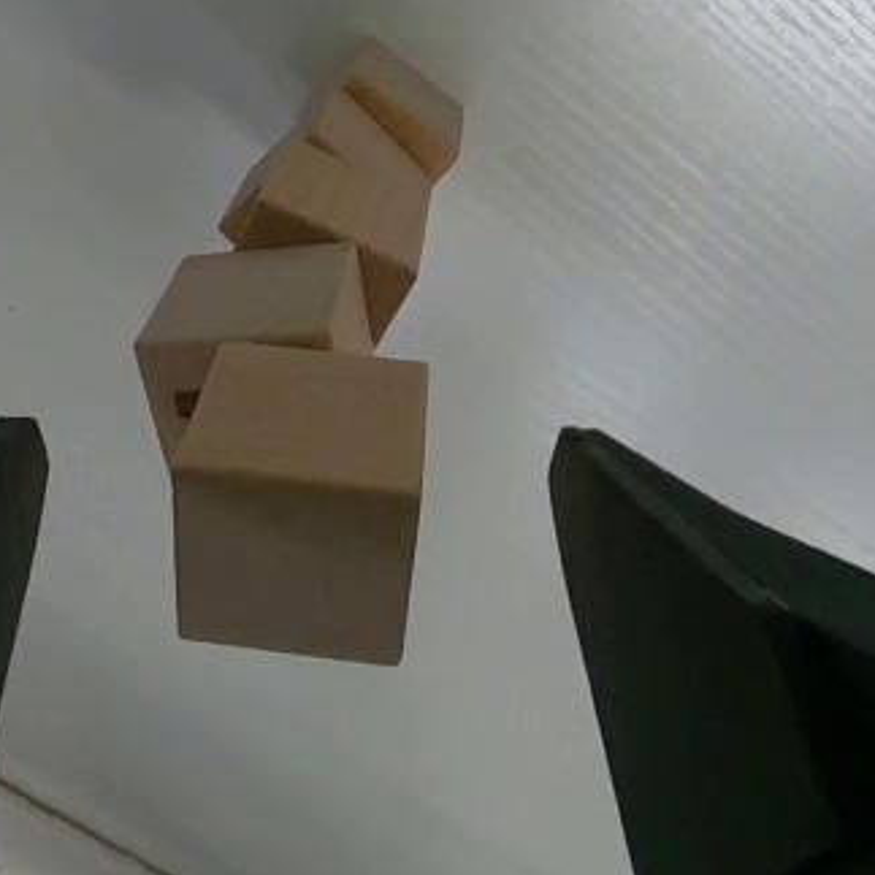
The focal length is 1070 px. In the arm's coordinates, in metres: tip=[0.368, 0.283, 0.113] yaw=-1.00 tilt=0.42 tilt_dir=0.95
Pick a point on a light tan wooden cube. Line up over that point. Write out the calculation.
Light tan wooden cube: at (310, 196)
Going straight down, the gripper lands at: (289, 444)
Error right in the image ≈ -0.005 m
Error up in the image ≈ 0.019 m
Image right, in the arm's axes = (cos(yaw), sin(yaw)) = (cos(-1.00), sin(-1.00)) = (0.540, -0.841)
Image up, in the arm's axes = (-sin(yaw), cos(yaw)) = (0.841, 0.540)
Move = error right × image right + error up × image up = -0.005 × (0.540, -0.841) + 0.019 × (0.841, 0.540) = (0.013, 0.014) m
Goal = tip + move = (0.368, 0.283) + (0.013, 0.014) = (0.381, 0.297) m
Length of the move = √(0.013² + 0.014²) = 0.019 m
Lined up to begin with (within 0.02 m)? 0.019 < 0.02, so yes
